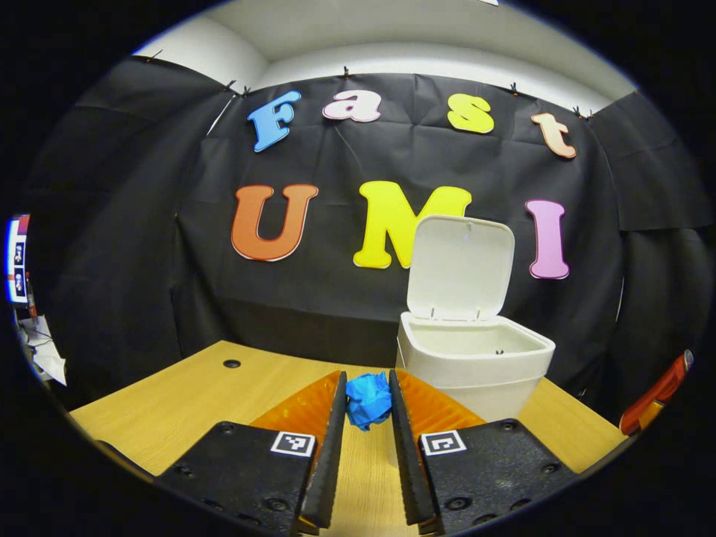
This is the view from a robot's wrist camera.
depth from camera for the wooden desktop at 195,403
1) 112.0 centimeters
2) 60.6 centimeters
3) 32.7 centimeters
Answer:
3
depth of the surface at 303,270
1) 70.5 centimeters
2) 120.9 centimeters
Answer:
1
How far is the surface at 458,219 from where the picture was taken?
1) 36.4 centimeters
2) 23.3 centimeters
Answer:
1
What's the distance to the surface at 375,352 from the camera position?
1) 130.9 centimeters
2) 69.2 centimeters
3) 247.5 centimeters
Answer:
2
Determine whether the surface at 416,122 is located at a distance greater than 50 centimeters from the camera.
1) Yes
2) No
Answer:
1
How far back from the lens is the surface at 369,233?
1) 36.1 centimeters
2) 69.8 centimeters
Answer:
2
Can you see whether the surface at 216,356 or the surface at 424,241 is farther from the camera?
1) the surface at 424,241
2) the surface at 216,356
Answer:
2
